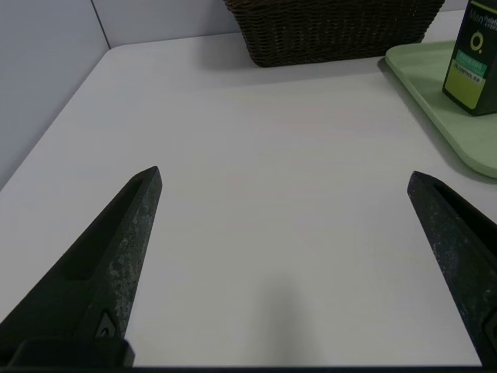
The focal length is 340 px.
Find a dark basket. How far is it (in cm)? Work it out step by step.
Pixel: (298, 31)
Edge pixels: (242, 33), (424, 33)
Size in the image = 424 − 242 = 182 px
True size ≈ 23.9 cm
Depth = focal length × true size / size in the image = 340 × 23.9 / 182 = 44.6 cm
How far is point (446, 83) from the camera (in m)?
0.361
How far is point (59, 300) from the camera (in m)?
0.068
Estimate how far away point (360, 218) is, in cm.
25.4
